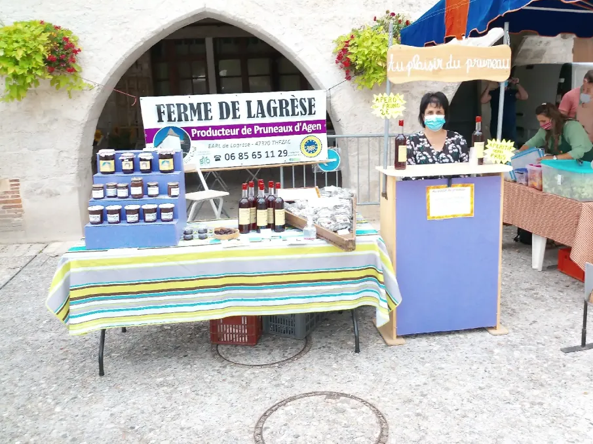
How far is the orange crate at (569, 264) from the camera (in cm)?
546.5
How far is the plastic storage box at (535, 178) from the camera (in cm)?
562.1
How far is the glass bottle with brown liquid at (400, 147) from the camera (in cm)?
399.4
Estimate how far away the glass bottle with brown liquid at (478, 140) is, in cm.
419.5
